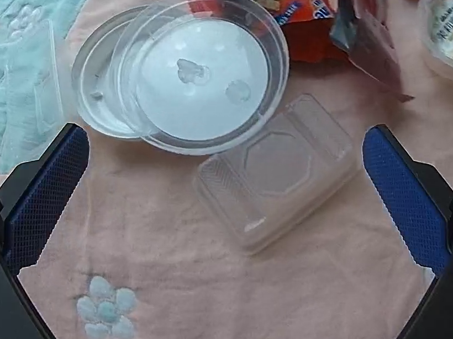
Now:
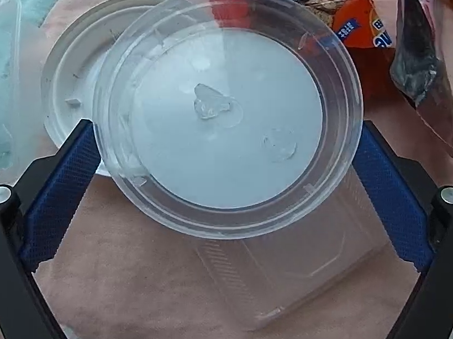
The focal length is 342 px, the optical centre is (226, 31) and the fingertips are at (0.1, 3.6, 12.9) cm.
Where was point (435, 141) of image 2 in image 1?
[386, 92]
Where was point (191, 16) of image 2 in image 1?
[169, 15]
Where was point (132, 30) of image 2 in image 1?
[128, 31]
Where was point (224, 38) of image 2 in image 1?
[193, 26]
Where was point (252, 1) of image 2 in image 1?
out of view
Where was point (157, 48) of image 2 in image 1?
[148, 41]
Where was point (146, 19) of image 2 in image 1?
[137, 22]
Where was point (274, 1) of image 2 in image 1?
out of view
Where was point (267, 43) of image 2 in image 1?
[224, 25]
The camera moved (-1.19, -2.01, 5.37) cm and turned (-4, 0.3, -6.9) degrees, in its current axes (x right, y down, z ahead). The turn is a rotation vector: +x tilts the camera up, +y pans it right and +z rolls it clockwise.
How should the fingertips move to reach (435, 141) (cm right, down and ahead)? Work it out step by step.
Match in image 1: (386, 92)
Lens distortion: too large to triangulate
Depth ≈ 14.4 cm
Right of the camera ≈ 10.7 cm
Down from the camera ≈ 5.6 cm
From the fingertips = (right, down, depth) - fingertips = (10.7, 5.6, 14.4) - (0.1, 3.6, 12.9) = (10.6, 2.0, 1.5) cm
Would closing now pinch that exact spot? no
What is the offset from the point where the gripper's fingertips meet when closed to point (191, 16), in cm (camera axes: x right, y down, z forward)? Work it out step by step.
Match in image 1: (169, 15)
Lens distortion: small
Corrected for the turn = (169, 15) rotated by (4, -0.3, 6.9) degrees = (171, -16)
Parallax in y = -16 - 16 = -32 px
Pixels from centre = -16 - 31 = -47 px
Depth = (focal length · move down - pixels from centre · move ahead) / parallax = (342 · (-2.01) - (-47) · 5.37) / (-32) = (-687.42 - (-252.39)) / (-32) = -435.03 / (-32) = 13.6 cm
Right of the camera = (x - centre x) · depth / focal length = (191 - 226) · 13.6 / 342 = -1.4 cm
Down from the camera = (y - centre y) · depth / focal length = (16 - 31) · 13.6 / 342 = -0.6 cm
From the fingertips = (right, down, depth) - fingertips = (-1.4, -0.6, 13.6) - (0.1, 3.6, 12.9) = (-1.5, -4.2, 0.7) cm
Would closing now pinch that exact spot? no
